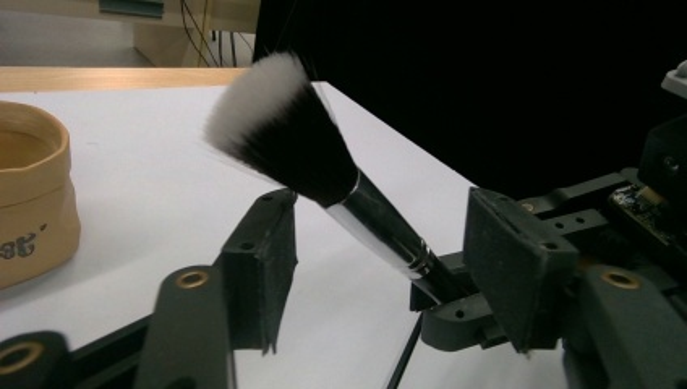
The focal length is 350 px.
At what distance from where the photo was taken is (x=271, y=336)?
0.079 m

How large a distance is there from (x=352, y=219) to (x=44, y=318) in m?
0.195

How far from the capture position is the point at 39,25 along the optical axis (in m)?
1.701

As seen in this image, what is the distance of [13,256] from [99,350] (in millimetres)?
165

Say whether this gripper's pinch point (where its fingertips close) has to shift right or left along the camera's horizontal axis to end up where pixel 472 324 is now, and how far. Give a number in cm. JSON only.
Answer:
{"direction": "right", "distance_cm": 3.5}

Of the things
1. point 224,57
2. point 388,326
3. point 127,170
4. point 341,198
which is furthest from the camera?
point 224,57

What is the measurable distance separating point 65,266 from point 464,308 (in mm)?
224

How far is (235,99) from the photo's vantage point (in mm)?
64

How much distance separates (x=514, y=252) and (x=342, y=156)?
0.044 metres

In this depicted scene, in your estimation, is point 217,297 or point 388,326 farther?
point 388,326

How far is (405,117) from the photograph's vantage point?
1.212m

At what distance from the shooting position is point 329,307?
0.249 metres

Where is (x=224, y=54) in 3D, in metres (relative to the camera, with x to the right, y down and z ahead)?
(-0.585, -0.686, 1.712)

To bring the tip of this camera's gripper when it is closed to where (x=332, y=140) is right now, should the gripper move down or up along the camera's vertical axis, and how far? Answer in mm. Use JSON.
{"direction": "up", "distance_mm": 18}

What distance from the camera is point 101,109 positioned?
336mm

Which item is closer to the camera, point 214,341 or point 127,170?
point 214,341

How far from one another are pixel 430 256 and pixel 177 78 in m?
0.481

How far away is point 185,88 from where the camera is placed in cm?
42.5

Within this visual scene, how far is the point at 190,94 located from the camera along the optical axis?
41.8cm

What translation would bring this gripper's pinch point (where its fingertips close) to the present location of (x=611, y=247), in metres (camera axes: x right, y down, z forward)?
(0.106, 0.015, 0.037)

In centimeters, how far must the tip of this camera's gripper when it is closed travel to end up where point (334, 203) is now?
3.7

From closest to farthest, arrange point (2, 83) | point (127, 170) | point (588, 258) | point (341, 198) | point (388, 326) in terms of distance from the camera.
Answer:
point (341, 198)
point (588, 258)
point (388, 326)
point (127, 170)
point (2, 83)

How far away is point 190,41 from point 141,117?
1.373m

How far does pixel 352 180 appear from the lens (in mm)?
78

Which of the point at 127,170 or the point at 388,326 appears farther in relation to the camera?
the point at 127,170

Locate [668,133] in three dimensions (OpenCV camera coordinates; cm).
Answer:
(12.5, -2.4, 13.5)

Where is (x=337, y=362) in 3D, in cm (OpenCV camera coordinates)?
(-0.4, 10.5, 21.9)
